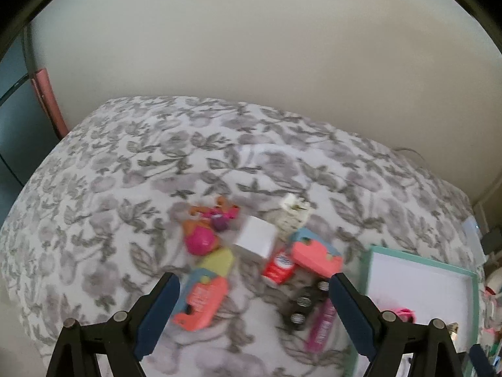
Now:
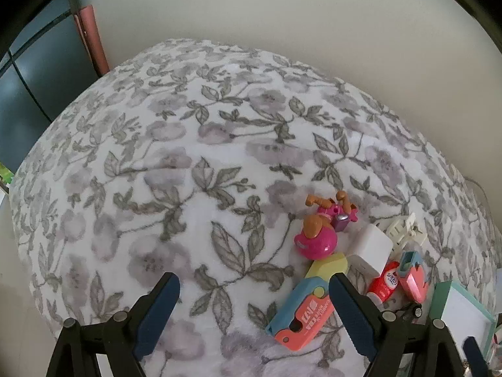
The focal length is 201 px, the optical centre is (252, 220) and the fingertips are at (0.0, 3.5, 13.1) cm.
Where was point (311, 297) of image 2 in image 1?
[197, 284]
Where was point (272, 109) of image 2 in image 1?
[176, 148]
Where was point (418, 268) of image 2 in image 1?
[313, 243]
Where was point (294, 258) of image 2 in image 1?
[189, 258]
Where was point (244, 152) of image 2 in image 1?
[150, 188]
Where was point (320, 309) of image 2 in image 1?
[206, 294]
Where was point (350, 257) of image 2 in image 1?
[234, 249]
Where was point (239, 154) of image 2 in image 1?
[148, 190]
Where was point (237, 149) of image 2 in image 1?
[146, 187]
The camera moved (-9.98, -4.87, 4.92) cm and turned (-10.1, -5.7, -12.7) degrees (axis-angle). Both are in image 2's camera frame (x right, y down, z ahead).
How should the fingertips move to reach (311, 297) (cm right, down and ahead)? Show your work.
Match in image 1: (197, 284)
Lens distortion: too large to triangulate
Depth by eye ≈ 16.5 cm
Right of the camera ≈ 5.3 cm
Down from the camera ≈ 6.9 cm
From the fingertips = (right, down, depth) − fingertips = (5.3, 6.9, 16.5) − (0.0, 3.5, 13.1) = (5.3, 3.4, 3.4) cm
Between the fingers? no
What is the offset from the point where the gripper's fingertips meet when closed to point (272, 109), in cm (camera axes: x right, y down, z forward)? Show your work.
Match in image 1: (176, 148)
Lens distortion: too large to triangulate
Depth by eye ≈ 27.1 cm
Right of the camera ≈ 3.0 cm
Down from the camera ≈ -16.7 cm
From the fingertips = (right, down, depth) − fingertips = (3.0, -16.7, 27.1) − (0.0, 3.5, 13.1) = (3.0, -20.2, 14.0) cm
Between the fingers? no
